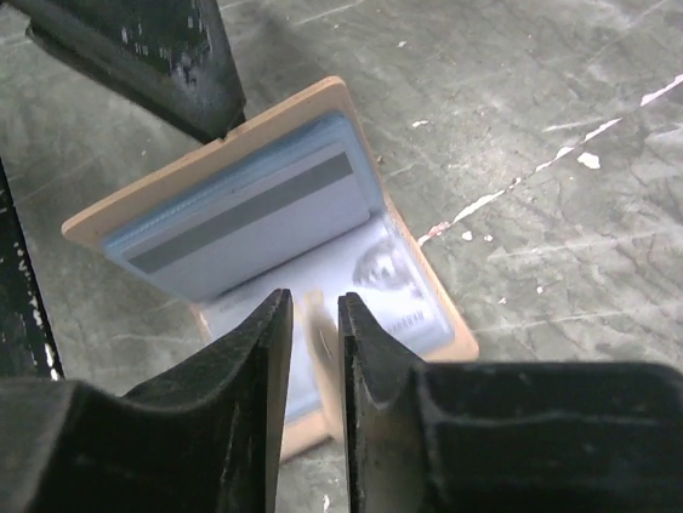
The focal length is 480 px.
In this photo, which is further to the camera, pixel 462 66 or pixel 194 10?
pixel 462 66

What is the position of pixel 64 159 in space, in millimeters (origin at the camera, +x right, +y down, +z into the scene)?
(-157, -55, 265)

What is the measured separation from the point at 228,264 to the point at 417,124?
0.356 feet

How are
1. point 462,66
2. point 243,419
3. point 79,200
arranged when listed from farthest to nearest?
1. point 79,200
2. point 462,66
3. point 243,419

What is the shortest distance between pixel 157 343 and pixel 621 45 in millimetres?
251

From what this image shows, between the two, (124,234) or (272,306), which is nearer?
(272,306)

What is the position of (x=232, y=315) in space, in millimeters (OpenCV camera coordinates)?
(-49, 26, 213)

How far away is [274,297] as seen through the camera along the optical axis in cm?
14.0

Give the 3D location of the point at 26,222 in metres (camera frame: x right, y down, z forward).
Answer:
(-0.175, -0.019, 0.259)

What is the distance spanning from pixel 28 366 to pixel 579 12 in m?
0.32

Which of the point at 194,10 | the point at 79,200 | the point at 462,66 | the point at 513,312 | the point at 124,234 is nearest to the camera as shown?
the point at 194,10

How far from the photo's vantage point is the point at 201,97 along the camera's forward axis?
0.375ft

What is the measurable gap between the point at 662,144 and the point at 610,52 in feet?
0.16

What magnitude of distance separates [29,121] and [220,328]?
18.8cm

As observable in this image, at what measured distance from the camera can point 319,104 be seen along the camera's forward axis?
14.2cm

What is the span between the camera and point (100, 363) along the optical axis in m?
0.23

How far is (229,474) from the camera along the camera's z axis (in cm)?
6.8

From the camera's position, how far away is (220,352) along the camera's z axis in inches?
3.76

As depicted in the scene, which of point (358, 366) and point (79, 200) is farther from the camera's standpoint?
point (79, 200)

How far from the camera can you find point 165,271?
0.18 metres

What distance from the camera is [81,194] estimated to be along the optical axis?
10.04 inches

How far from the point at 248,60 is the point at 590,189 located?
0.18 metres

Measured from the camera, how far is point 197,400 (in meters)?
0.07
